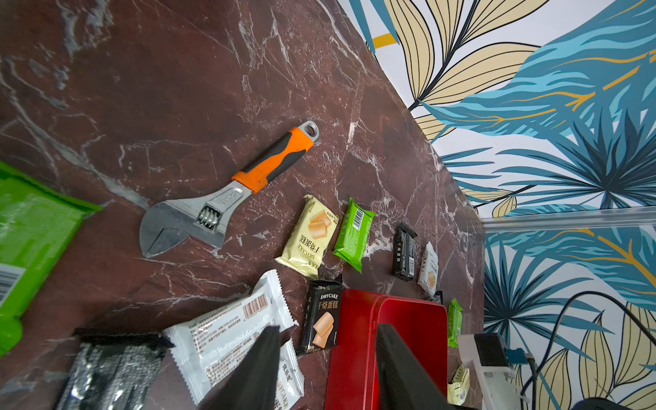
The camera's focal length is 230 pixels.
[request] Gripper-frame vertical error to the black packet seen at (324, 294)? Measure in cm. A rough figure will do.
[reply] down: 10 cm
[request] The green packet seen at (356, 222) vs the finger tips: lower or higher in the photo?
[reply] higher
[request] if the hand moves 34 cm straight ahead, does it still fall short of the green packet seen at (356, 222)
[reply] no
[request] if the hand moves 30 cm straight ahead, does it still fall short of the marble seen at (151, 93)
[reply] no
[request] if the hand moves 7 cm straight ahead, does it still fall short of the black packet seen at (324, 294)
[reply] yes
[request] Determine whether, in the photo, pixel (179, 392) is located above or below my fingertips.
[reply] below
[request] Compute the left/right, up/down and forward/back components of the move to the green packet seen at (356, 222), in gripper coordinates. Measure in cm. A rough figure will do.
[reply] right: 4 cm; down: 7 cm; forward: 20 cm
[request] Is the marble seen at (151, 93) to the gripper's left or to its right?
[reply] left
